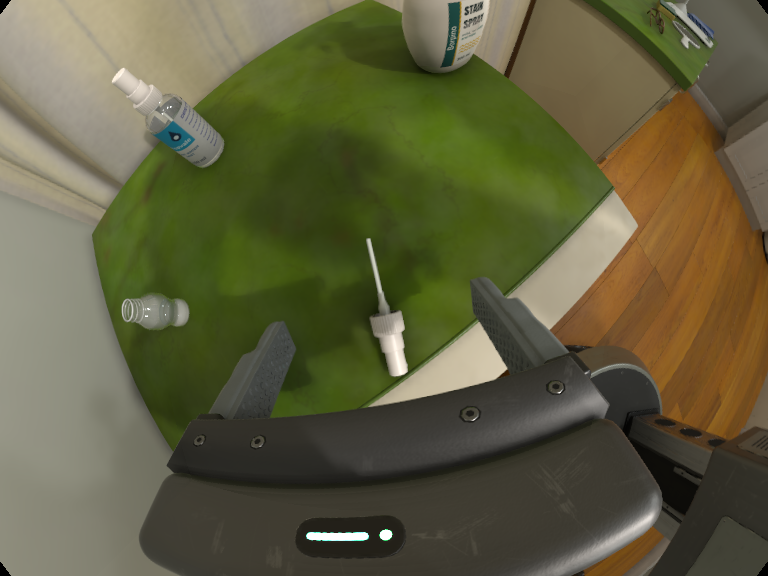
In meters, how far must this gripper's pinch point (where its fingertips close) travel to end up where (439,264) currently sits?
0.076

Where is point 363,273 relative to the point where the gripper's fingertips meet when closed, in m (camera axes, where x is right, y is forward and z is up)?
(-0.012, 0.057, 0.026)

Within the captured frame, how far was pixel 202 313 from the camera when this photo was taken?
219 mm

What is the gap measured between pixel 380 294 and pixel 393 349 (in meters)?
0.038

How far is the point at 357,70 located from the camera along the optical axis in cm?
23.0

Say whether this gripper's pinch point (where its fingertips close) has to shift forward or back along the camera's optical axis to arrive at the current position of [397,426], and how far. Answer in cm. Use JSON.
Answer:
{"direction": "back", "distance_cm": 9.6}

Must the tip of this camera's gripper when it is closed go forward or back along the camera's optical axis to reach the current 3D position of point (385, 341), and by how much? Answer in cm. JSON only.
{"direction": "forward", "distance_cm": 3.4}

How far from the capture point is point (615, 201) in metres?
0.197

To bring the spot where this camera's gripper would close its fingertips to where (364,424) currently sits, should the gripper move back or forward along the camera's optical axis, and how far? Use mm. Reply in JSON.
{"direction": "back", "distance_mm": 93}

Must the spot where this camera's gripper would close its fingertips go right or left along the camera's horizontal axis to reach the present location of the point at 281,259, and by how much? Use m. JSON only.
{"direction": "left", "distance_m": 0.078}

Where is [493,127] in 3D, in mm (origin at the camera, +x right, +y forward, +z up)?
(97, 211, 142)

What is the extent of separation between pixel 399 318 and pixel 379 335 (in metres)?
0.017

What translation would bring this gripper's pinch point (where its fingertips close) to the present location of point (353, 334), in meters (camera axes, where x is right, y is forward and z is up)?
(-0.019, 0.053, -0.018)

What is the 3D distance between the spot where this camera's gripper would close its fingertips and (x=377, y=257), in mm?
69

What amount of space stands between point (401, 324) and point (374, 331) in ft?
0.061

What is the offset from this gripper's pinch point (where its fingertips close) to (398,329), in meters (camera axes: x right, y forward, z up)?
(0.013, 0.032, -0.011)

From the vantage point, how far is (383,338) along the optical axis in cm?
18.6

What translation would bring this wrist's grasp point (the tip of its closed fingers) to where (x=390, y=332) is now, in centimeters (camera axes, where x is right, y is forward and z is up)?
(0.8, 3.0, -1.3)

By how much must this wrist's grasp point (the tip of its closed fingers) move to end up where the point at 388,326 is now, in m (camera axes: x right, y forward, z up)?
(0.006, 0.030, -0.009)

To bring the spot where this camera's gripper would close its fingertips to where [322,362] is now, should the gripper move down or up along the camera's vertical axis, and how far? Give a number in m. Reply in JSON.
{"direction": "down", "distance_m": 0.040}
